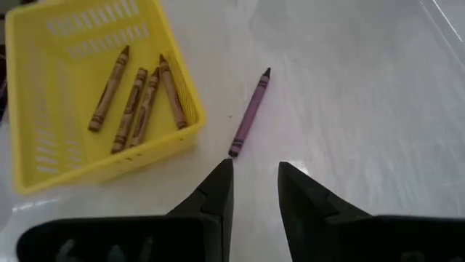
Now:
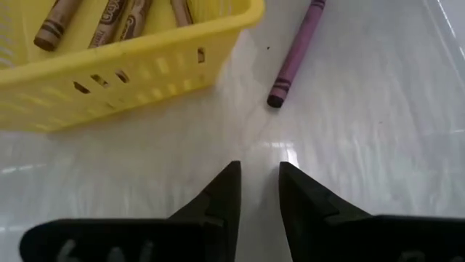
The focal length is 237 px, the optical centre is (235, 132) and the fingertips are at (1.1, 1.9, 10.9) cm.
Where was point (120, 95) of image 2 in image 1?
[139, 161]
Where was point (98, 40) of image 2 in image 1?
[123, 124]
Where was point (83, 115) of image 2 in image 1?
[120, 171]
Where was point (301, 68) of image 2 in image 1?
[250, 131]
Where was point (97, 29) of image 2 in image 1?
[123, 117]
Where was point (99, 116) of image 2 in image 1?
[129, 171]
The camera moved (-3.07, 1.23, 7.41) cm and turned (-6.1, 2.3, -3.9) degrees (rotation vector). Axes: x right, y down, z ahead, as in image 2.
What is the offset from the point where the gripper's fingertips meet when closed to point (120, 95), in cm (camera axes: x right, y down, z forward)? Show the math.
Same point in image 1: (139, 161)
Lens distortion: small
With the camera's turn undone = (139, 161) rotated by (6.1, -2.3, 3.9) degrees = (127, 129)
Disparity in y = 129 - 95 = 34 px
Pixels from centre = 129 - 132 = -3 px
Depth = (focal length * move down - pixels from centre * move ahead) / disparity = (237 * 1.23 - (-3) * 7.41) / 34 = (291.51 - (-22.23)) / 34 = 313.74 / 34 = 9.2 cm
Right of the camera = (x - centre x) * depth / focal length = (120 - 235) * 9.2 / 237 = -4.5 cm
Down from the camera = (y - centre y) * depth / focal length = (95 - 132) * 9.2 / 237 = -1.4 cm
From the fingertips = (right, down, depth) - fingertips = (-4.5, -1.4, 9.2) - (1.1, 1.9, 10.9) = (-5.6, -3.3, -1.7) cm
If I closed now, would that point be between the fingertips? no
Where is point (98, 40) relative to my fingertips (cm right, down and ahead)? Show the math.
Same point in image 1: (123, 124)
Lens distortion: small
With the camera's turn undone = (123, 124) rotated by (6.1, -2.3, 3.9) degrees = (111, 90)
Disparity in y = 90 - 40 = 50 px
Pixels from centre = 90 - 132 = -42 px
Depth = (focal length * move down - pixels from centre * move ahead) / disparity = (237 * 1.23 - (-42) * 7.41) / 50 = (291.51 - (-311.22)) / 50 = 602.73 / 50 = 12.1 cm
Right of the camera = (x - centre x) * depth / focal length = (98 - 235) * 12.1 / 237 = -7.0 cm
Down from the camera = (y - centre y) * depth / focal length = (40 - 132) * 12.1 / 237 = -4.7 cm
From the fingertips = (right, down, depth) - fingertips = (-7.0, -4.7, 12.1) - (1.1, 1.9, 10.9) = (-8.1, -6.6, 1.2) cm
If I closed now, would that point be between the fingertips? no
